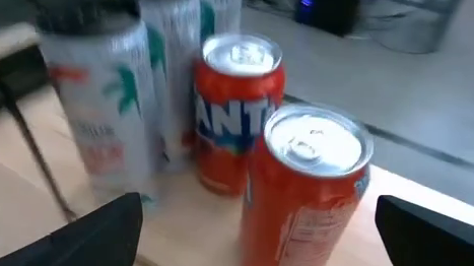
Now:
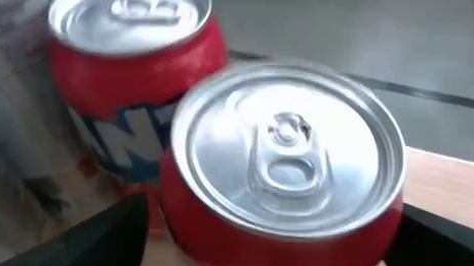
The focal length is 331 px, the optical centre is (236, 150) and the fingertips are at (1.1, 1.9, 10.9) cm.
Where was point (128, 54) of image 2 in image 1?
[235, 75]
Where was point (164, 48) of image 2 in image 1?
[254, 75]
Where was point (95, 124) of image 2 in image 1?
[211, 106]
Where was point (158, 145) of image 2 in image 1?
[240, 125]
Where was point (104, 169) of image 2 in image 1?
[203, 135]
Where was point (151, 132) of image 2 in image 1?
[238, 117]
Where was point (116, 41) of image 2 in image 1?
[231, 68]
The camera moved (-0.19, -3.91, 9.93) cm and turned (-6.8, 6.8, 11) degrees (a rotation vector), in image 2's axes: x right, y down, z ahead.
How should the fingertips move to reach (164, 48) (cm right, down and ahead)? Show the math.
Match in image 1: (254, 75)
Lens distortion: small
With the camera's turn undone = (254, 75) rotated by (6.8, -6.8, -11) degrees = (196, 34)
Disparity in x = 196 − 164 = 32 px
Pixels from centre = 196 − 236 = -40 px
Depth = (focal length × move right − pixels from centre × move ahead) ÷ disparity = (331 × (-0.19) − (-40) × 9.93) ÷ 32 = (-62.89 − (-397.2)) ÷ 32 = 334.31 ÷ 32 = 10.4 cm
Right of the camera = (x − centre x) × depth ÷ focal length = (164 − 236) × 10.4 ÷ 331 = -2.3 cm
Down from the camera = (y − centre y) × depth ÷ focal length = (48 − 150) × 10.4 ÷ 331 = -3.2 cm
From the fingertips = (right, down, depth) − fingertips = (-2.3, -3.2, 10.4) − (1.1, 1.9, 10.9) = (-3.4, -5.1, -0.5) cm
Is that point where the fingertips would close? no
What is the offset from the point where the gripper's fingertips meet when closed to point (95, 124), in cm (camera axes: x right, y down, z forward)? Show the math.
Match in image 1: (211, 106)
Lens distortion: small
With the camera's turn undone = (211, 106) rotated by (6.8, -6.8, -11) degrees = (158, 74)
Disparity in x = 158 − 95 = 63 px
Pixels from centre = 158 − 236 = -78 px
Depth = (focal length × move right − pixels from centre × move ahead) ÷ disparity = (331 × (-0.19) − (-78) × 9.93) ÷ 63 = (-62.89 − (-774.54)) ÷ 63 = 711.65 ÷ 63 = 11.3 cm
Right of the camera = (x − centre x) × depth ÷ focal length = (95 − 236) × 11.3 ÷ 331 = -4.8 cm
Down from the camera = (y − centre y) × depth ÷ focal length = (124 − 150) × 11.3 ÷ 331 = -0.9 cm
From the fingertips = (right, down, depth) − fingertips = (-4.8, -0.9, 11.3) − (1.1, 1.9, 10.9) = (-5.9, -2.8, 0.4) cm
Is that point where the fingertips would close? no
